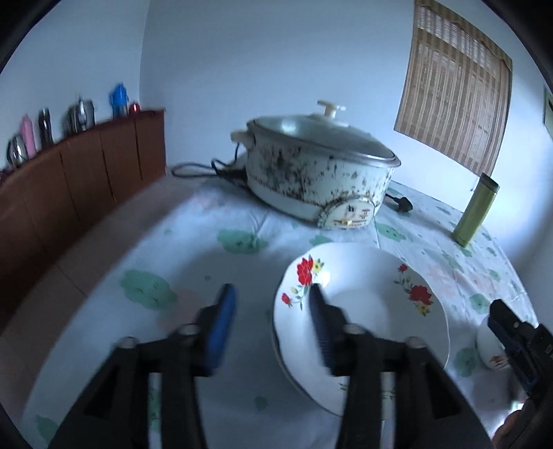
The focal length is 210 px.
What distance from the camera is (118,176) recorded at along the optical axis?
1.475 m

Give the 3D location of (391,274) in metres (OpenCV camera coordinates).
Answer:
(0.133, 0.042, 0.202)

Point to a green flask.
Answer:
(475, 211)

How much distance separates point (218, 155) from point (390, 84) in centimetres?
165.9

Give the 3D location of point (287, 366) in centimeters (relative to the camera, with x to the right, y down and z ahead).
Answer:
(1.1, 8.3, 11.7)

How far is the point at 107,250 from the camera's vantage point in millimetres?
1184

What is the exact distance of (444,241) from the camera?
1.154 ft

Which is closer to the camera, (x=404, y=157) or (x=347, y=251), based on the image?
(x=347, y=251)

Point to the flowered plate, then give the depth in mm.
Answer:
(366, 297), 203 mm

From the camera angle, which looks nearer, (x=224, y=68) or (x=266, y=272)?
(x=266, y=272)

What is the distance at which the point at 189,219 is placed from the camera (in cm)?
28.6

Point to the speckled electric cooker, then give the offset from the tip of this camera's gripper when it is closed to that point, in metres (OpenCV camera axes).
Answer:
(318,180), offset (0.063, -0.109, 0.135)

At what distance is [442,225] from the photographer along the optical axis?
1.362 ft

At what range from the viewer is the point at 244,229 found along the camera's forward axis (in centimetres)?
28.9

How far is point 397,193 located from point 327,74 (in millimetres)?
1314

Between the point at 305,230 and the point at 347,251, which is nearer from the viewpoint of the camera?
the point at 347,251

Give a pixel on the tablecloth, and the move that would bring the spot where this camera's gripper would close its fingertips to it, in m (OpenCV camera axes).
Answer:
[145,262], offset (-0.144, -0.004, 0.083)

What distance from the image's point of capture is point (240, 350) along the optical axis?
0.160 meters

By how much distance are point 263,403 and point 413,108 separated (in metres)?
1.938

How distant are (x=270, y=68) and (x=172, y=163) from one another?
1.444m

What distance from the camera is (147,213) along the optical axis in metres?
1.565

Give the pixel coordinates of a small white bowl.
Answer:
(491, 348)
